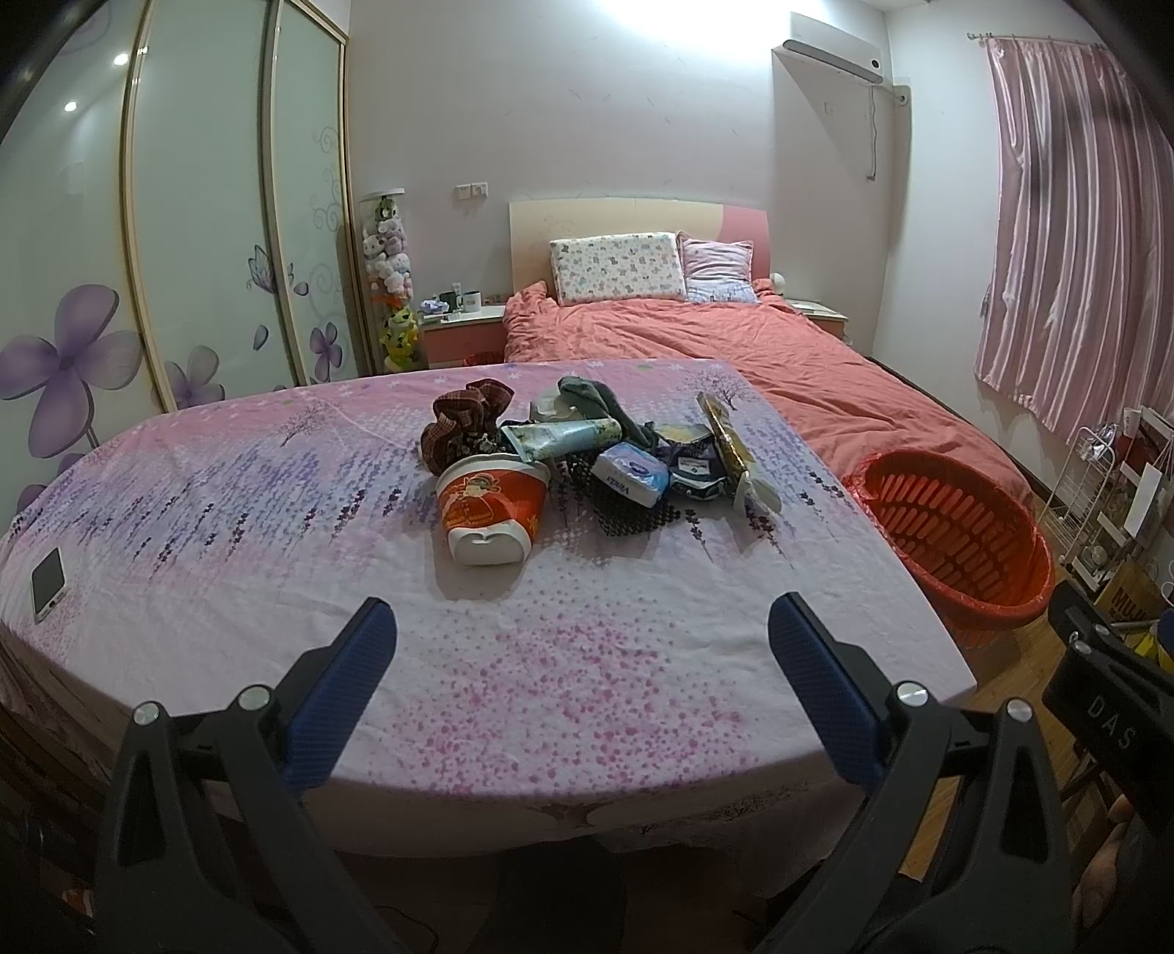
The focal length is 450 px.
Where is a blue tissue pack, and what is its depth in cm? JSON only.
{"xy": [632, 475], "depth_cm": 32.9}
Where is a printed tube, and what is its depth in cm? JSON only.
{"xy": [568, 437], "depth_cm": 34.5}
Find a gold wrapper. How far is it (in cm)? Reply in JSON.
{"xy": [726, 441], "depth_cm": 37.5}
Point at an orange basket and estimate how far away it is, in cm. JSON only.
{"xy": [954, 535], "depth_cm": 44.7}
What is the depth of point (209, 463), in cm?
44.2
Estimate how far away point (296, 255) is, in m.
1.399
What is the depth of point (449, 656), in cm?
24.5
